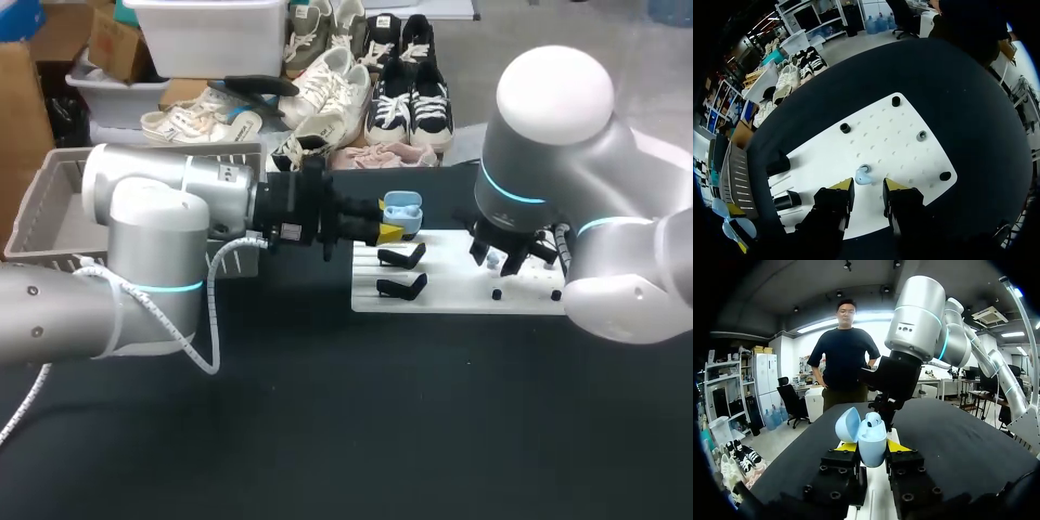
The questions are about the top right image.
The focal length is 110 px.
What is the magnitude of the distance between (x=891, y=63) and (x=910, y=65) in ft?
0.132

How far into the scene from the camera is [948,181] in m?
0.112

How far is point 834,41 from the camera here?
1.925 meters

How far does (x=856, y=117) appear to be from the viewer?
6.42 inches

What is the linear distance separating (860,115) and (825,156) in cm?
7.9

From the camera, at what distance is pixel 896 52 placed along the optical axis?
224 millimetres

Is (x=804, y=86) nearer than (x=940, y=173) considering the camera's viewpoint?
No

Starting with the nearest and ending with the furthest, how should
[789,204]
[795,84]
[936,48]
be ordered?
[789,204]
[936,48]
[795,84]

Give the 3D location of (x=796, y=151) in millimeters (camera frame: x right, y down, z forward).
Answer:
(-121, 26, 162)

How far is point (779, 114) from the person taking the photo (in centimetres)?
21.7

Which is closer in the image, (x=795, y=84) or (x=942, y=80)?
(x=942, y=80)

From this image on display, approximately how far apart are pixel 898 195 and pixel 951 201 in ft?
0.342

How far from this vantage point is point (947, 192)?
114 mm

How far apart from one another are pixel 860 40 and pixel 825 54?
0.770 meters

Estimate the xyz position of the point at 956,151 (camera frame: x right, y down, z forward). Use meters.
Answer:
(0.126, 0.022, 0.129)

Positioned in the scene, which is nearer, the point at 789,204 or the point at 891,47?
the point at 789,204

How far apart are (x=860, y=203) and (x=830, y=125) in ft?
0.402

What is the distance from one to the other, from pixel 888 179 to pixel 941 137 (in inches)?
4.02

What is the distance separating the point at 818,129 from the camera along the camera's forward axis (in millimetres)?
177

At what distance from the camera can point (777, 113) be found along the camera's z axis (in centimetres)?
22.1

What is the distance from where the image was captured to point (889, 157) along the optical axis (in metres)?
0.137

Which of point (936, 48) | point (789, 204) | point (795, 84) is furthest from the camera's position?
point (795, 84)

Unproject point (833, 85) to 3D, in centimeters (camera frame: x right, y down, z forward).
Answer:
(-7.2, -10.3, 20.9)
